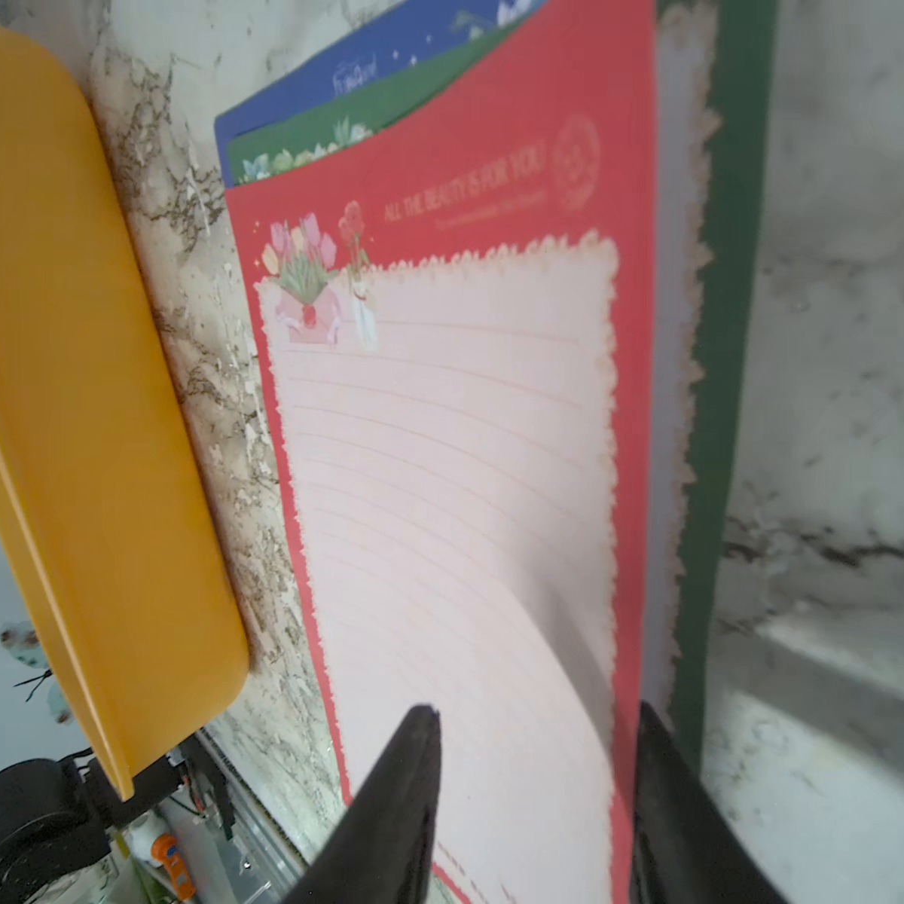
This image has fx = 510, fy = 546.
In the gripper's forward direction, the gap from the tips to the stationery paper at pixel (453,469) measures 0.051m.
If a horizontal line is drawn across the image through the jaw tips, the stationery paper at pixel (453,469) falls above it.
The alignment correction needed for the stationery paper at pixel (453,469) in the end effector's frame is 0.017m left and 0.026m up.
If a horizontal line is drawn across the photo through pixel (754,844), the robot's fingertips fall above it.
